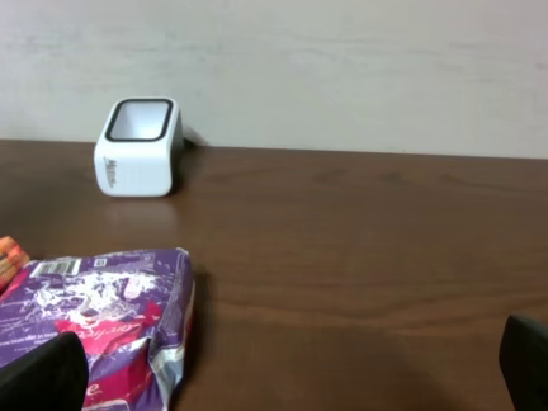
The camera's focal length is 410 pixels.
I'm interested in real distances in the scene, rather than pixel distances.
pixel [495, 85] / pixel [348, 320] distance: 16.0 inches
camera range gap pixel [118, 42] over pixel [263, 232]: 5.1 inches
estimated depth of pixel [495, 85]: 21.2 inches
